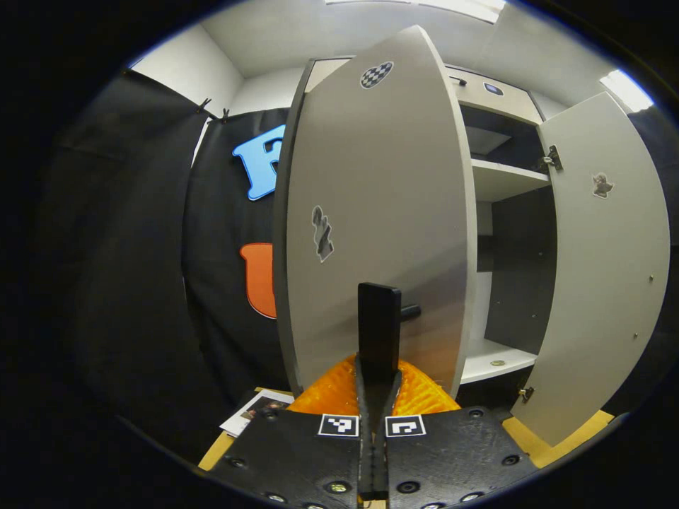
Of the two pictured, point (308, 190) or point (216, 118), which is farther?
point (216, 118)

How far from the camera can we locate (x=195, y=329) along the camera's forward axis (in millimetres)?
741

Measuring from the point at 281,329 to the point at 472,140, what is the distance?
0.599 metres

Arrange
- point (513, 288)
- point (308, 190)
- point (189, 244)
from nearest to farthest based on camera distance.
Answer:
point (308, 190)
point (513, 288)
point (189, 244)

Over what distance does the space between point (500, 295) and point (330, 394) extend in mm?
544

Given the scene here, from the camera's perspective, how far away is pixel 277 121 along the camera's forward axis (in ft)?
2.530

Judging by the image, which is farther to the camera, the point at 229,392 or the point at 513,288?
the point at 229,392

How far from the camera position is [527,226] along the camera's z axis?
0.349m

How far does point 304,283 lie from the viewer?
0.251 metres

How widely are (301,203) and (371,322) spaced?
0.179 meters

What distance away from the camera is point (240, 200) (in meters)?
0.773

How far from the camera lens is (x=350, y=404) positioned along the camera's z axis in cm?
8.1

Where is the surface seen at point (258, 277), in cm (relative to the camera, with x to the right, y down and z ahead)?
(-29.1, 9.0, 76.9)

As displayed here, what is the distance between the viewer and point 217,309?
2.514ft

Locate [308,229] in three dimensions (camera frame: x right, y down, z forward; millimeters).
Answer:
(-35, -31, 245)

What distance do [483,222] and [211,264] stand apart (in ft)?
3.003

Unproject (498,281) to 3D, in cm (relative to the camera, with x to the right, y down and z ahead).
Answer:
(39.7, 7.7, 46.6)

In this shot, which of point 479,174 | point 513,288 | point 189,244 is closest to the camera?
point 479,174

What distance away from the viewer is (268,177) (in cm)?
77.1

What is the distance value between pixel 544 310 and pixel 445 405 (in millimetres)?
402

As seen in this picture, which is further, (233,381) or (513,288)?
(233,381)

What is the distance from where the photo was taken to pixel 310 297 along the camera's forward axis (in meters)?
0.244

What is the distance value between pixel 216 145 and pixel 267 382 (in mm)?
1141
